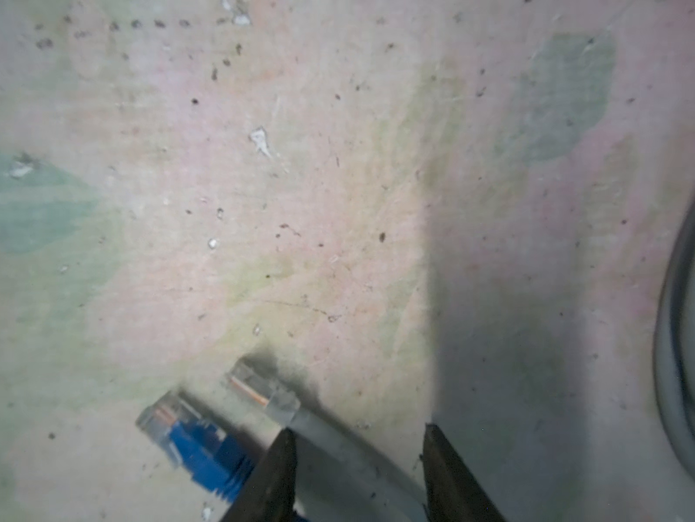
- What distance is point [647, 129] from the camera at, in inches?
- 4.0in
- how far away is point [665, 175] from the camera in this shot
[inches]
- 4.1in
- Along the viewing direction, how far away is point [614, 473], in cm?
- 11.4cm
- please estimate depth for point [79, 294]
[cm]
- 8.7cm
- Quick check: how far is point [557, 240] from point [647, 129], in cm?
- 4.7cm
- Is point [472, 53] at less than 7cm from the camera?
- No
